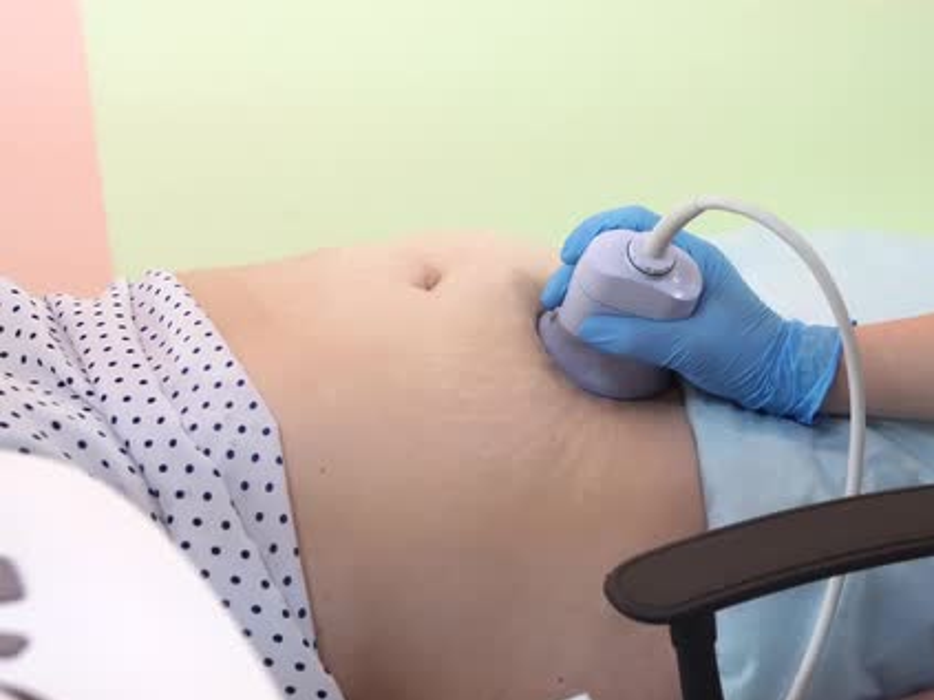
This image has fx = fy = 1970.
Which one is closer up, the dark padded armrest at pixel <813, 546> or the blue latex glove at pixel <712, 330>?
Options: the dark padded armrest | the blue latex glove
the dark padded armrest

